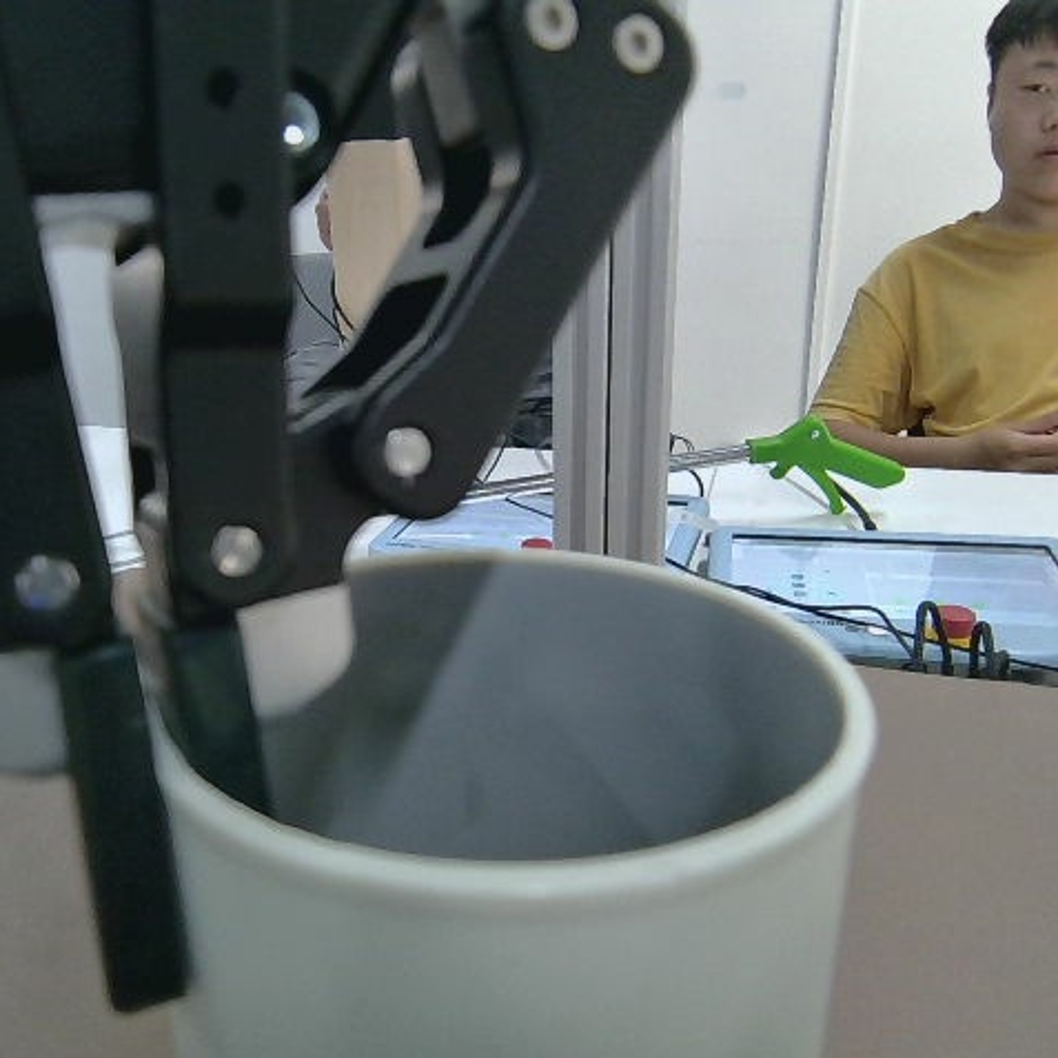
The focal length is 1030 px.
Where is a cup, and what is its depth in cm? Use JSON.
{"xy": [555, 832], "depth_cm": 16.8}
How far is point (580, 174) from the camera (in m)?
0.104
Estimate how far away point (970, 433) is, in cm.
129.3
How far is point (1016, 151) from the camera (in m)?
1.327
